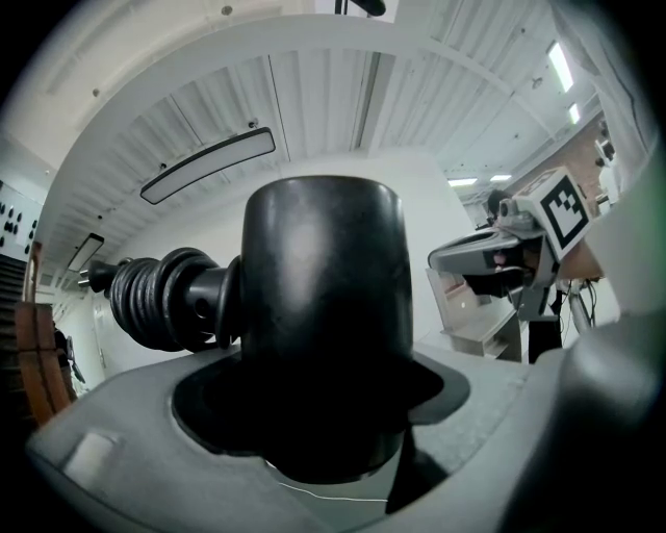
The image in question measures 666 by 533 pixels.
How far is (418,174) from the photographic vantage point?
1621 mm

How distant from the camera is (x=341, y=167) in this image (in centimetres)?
158.2

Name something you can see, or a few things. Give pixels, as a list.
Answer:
- coiled cord (168, 303)

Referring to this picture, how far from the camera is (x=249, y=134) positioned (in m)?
0.82

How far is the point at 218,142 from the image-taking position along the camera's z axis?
1.00 meters

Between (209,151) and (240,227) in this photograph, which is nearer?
(209,151)

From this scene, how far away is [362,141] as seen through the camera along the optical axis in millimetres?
1565

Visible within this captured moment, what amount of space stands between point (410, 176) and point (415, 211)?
498 millimetres

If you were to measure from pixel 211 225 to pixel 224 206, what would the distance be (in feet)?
0.78

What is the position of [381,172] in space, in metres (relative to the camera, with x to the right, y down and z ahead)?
(0.568, -1.031, 1.589)

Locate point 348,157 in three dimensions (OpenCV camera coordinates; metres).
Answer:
(0.196, -1.228, 1.621)

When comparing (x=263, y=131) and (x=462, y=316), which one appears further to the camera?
(x=462, y=316)

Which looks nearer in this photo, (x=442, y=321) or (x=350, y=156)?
(x=442, y=321)

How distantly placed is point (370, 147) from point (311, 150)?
664 mm

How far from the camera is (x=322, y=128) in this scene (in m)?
1.30

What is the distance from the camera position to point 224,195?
1.47 meters

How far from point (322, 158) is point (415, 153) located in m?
1.28

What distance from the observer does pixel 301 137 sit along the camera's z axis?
1.33m
